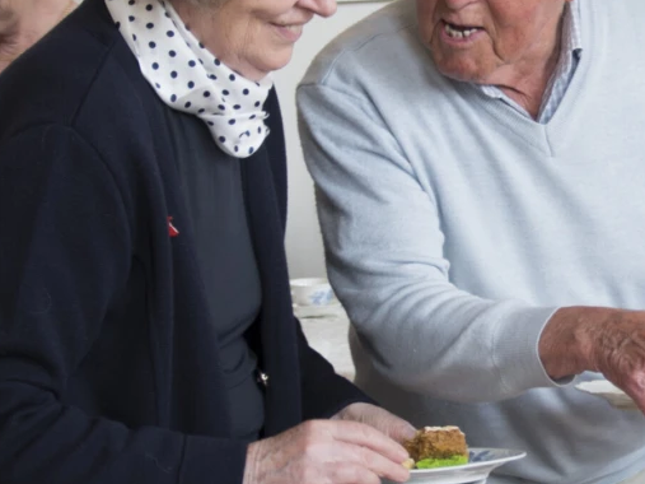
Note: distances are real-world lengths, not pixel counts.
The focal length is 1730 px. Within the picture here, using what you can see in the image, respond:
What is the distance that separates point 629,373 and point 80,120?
591 millimetres

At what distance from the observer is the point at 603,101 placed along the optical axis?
198 centimetres

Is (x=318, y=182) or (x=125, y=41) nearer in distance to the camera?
(x=125, y=41)

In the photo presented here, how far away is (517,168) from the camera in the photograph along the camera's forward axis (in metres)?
1.96

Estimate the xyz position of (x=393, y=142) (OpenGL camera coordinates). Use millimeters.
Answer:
(81, 113, -1949)

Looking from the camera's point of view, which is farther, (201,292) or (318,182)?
(318,182)

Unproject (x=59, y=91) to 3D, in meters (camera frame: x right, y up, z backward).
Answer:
(-0.22, 0.13, -1.45)

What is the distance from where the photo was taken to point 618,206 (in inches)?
77.7

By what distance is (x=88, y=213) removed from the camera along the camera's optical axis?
1427 millimetres

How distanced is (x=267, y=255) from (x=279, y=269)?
0.02m

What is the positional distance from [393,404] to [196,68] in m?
0.69

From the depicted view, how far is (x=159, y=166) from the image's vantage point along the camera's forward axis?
1.47 meters

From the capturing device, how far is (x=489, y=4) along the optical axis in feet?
6.18

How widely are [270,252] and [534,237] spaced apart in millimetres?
420

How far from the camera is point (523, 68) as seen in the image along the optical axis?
1980 mm

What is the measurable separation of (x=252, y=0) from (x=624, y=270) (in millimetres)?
672

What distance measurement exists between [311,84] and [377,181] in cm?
17

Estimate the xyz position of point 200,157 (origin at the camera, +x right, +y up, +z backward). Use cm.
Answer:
(-11, 8, -157)

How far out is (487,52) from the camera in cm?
191

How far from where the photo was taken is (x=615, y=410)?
6.55 ft

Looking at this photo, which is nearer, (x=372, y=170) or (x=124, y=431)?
(x=124, y=431)
